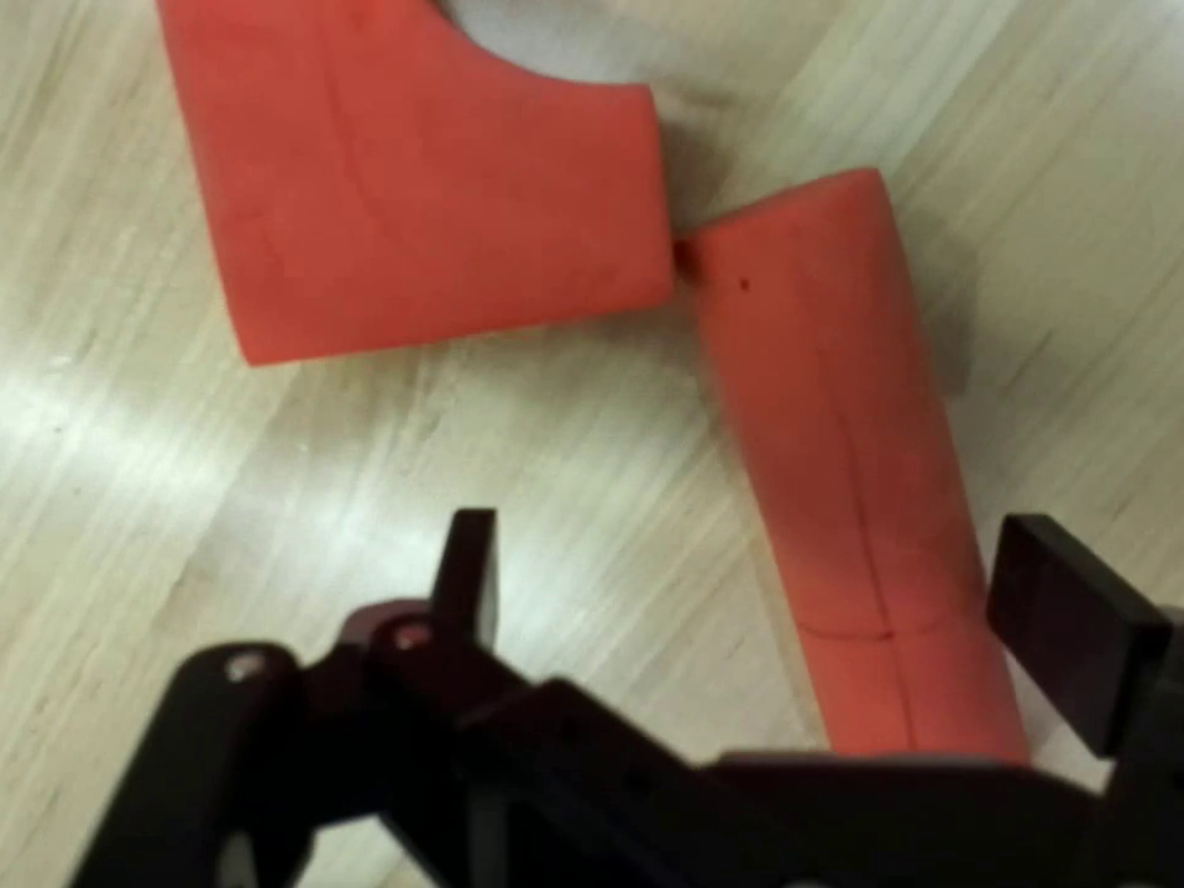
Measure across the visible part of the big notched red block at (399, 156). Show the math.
Physical size ~ 7.5 cm
Endpoints: (200, 183), (657, 122)
Size in the image = sqrt((657 - 200)**2 + (183 - 122)**2) = 461 px
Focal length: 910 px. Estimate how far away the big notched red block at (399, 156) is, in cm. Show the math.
Distance = focal length * physical size / size in the image = 910 * 7.5 / 461 = 14.8 cm
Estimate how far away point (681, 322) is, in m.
0.187
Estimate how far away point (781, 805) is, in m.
0.086
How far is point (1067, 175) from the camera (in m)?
0.177
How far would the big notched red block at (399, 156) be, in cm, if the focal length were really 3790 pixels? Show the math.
Distance = focal length * physical size / size in the image = 3790 * 7.5 / 461 = 61.7 cm
